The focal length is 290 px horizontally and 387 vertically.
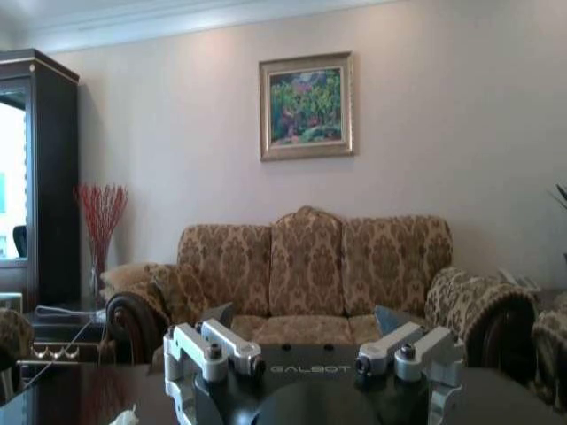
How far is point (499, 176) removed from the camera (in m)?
2.21

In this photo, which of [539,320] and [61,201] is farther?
[61,201]

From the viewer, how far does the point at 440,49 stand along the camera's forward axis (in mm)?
2290

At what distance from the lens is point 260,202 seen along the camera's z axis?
2.47 metres

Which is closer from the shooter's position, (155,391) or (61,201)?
(155,391)

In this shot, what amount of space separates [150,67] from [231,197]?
1.21 metres

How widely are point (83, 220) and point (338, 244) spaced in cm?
239.9

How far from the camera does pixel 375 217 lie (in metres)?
2.33

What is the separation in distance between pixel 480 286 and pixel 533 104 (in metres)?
1.51

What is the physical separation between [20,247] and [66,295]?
0.45m

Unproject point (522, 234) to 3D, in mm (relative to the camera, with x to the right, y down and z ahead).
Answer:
(1799, 97, 2172)

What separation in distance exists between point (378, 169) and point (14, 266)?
3030 millimetres

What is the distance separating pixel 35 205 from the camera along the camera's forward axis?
2.30 metres

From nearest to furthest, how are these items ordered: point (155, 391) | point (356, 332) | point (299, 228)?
point (155, 391), point (356, 332), point (299, 228)

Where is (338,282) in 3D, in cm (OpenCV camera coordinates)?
(37.0, 34.7, 203.0)

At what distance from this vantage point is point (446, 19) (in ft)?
7.50

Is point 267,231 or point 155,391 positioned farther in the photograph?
point 267,231

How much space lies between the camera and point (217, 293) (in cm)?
212.0

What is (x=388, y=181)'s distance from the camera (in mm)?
2327

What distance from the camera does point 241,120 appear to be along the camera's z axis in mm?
2511

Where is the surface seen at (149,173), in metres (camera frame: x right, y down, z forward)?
(-1.252, -0.297, 2.615)

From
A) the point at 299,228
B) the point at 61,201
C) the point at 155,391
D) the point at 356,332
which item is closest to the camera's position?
the point at 155,391

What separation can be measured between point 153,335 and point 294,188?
1.35 metres
